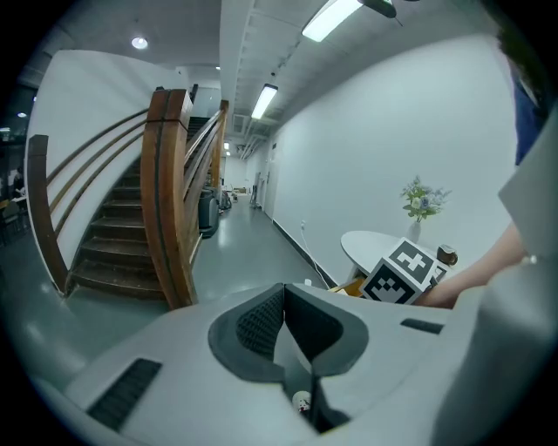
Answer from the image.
Give me the direct distance from the spot at pixel column 244, row 152 to the spot at pixel column 214, row 171. (in meters) Format: JSON
Answer:
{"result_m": 2.34}
Depth reading at the spot at pixel column 244, row 152 (meters)? Format: JSON
Answer:
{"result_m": 4.01}
Would the spot at pixel column 305, row 102 be farther from the viewpoint than the spot at pixel column 353, row 165? Format: JSON
Answer:
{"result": true}
I want to know how far the spot at pixel column 333, row 233 is from the camera. (in meters) Format: JSON
Answer:
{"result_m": 1.21}
I'm wondering how far the spot at pixel column 333, row 233 is from the spot at pixel column 233, row 232. (in meters) Format: JSON
Answer:
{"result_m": 1.59}
